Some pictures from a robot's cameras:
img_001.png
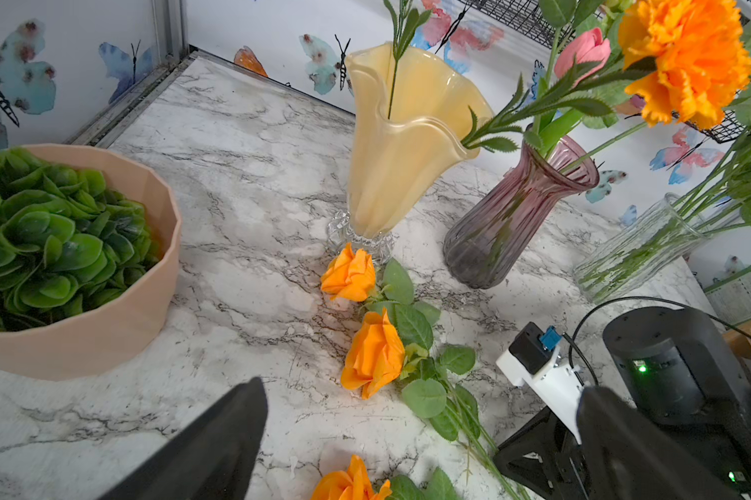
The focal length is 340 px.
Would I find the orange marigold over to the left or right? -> Right.
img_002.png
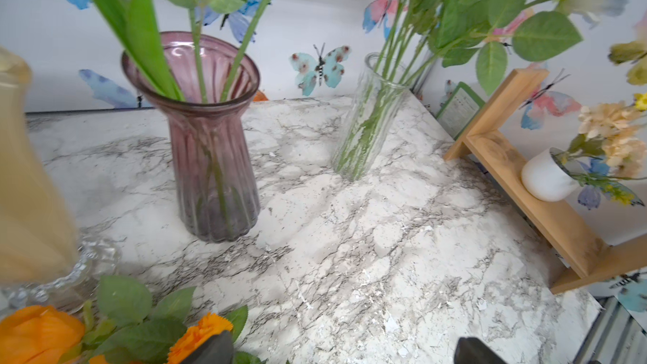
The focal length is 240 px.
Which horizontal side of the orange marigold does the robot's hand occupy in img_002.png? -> Right.
